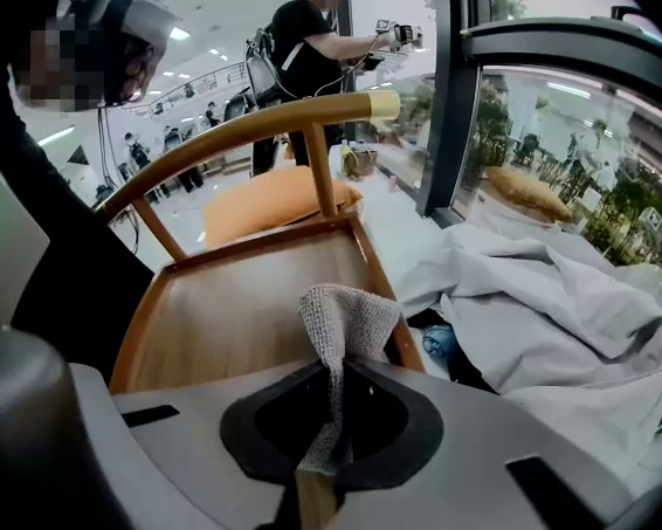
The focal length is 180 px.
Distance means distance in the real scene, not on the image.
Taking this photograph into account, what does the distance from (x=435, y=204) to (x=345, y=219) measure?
0.65 meters

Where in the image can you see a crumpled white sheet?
[539, 297]

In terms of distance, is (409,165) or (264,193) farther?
(409,165)

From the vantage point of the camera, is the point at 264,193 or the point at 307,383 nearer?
the point at 307,383

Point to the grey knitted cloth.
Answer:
[347, 317]

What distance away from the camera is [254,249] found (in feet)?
0.70

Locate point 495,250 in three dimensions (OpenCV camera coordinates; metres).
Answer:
(0.412, -0.039, 0.347)

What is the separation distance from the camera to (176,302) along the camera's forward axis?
0.17 m

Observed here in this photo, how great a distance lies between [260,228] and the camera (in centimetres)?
48.4

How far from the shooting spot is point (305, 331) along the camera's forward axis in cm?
13.1

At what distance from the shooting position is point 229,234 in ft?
1.52

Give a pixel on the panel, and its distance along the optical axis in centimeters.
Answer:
(235, 315), 15.1 centimeters

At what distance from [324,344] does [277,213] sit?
48.2 centimetres

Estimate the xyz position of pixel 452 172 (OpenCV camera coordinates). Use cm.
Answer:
(46.1, -36.0, 55.7)

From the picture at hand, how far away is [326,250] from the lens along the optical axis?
18.9cm

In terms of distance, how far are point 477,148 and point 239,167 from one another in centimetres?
379.1

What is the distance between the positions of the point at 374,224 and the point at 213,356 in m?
0.69

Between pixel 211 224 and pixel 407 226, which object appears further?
pixel 407 226

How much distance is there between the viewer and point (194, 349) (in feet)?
0.43

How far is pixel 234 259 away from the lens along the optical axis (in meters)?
0.21
